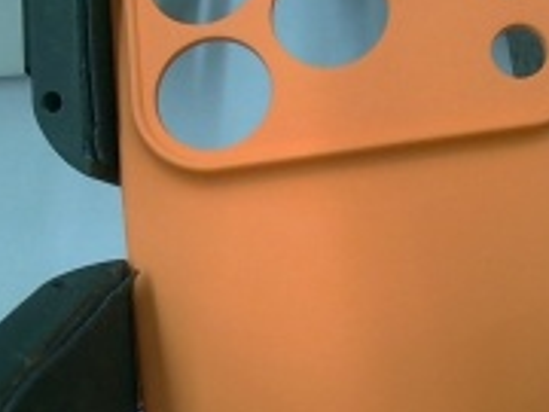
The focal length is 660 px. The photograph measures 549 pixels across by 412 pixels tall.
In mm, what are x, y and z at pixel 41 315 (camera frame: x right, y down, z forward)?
(-27, 13, 77)

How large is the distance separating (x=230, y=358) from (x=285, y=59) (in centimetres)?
4.1

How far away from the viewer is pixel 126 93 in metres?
0.10

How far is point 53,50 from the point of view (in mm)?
95

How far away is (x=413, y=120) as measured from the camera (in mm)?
87

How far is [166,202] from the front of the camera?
3.57 inches

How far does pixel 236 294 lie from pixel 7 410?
0.03 metres

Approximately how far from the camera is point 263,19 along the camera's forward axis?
9.3 centimetres

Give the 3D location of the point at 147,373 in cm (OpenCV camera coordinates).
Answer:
(-1.7, 2.2, 8.8)

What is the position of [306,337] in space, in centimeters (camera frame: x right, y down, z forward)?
(0.4, 1.7, 8.4)

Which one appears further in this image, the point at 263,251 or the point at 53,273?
the point at 53,273

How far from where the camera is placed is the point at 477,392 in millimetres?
80

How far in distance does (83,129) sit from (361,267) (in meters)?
0.04

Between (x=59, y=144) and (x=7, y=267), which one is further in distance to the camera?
(x=7, y=267)

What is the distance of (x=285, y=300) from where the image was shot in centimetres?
8.6

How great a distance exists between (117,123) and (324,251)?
36mm

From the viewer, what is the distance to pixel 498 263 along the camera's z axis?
0.273 ft

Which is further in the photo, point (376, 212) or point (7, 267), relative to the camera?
point (7, 267)

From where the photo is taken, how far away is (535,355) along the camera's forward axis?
8.0 centimetres

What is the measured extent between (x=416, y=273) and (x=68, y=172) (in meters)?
0.20
